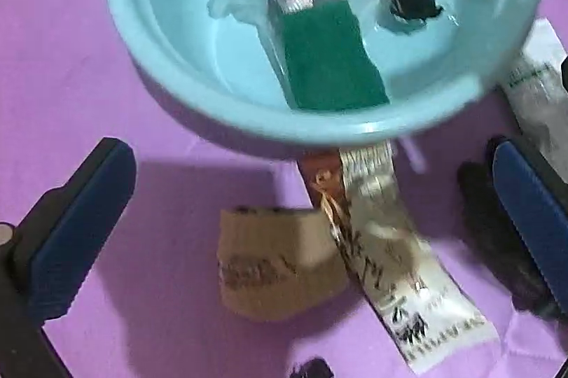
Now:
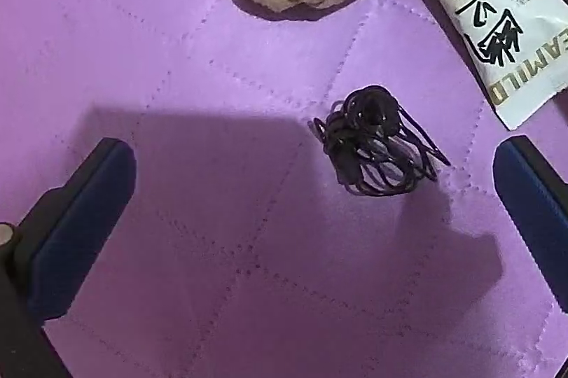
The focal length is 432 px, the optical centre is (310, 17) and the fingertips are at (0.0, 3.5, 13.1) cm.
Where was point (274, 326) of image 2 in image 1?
out of view
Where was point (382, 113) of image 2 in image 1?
[323, 372]
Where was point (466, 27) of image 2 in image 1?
[387, 321]
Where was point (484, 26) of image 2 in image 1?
[399, 322]
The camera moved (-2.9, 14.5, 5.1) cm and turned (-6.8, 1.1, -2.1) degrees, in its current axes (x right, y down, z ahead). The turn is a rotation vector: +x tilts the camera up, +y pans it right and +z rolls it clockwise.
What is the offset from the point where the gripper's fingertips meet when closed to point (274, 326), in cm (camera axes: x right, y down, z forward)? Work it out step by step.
Same point in image 1: out of view, so can't triangulate
Depth ≈ 12.0 cm
Right of the camera ≈ -1.2 cm
Down from the camera ≈ 10.6 cm
Offset = (right, down, depth) − fingertips = (-1.2, 10.6, 12.0) − (0.0, 3.5, 13.1) = (-1.2, 7.1, -1.1) cm
Would closing now pinch that exact spot? no
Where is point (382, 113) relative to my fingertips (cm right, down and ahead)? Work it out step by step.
Same point in image 1: (323, 372)
Lens distortion: too large to triangulate
Depth ≈ 15.0 cm
Right of the camera = (x − centre x) × depth ÷ focal length = (382 − 310) × 15.0 ÷ 432 = 2.5 cm
Down from the camera = (y − centre y) × depth ÷ focal length = (113 − 17) × 15.0 ÷ 432 = 3.3 cm
Offset = (right, down, depth) − fingertips = (2.5, 3.3, 15.0) − (0.0, 3.5, 13.1) = (2.5, -0.2, 1.9) cm
Would closing now pinch that exact spot? no
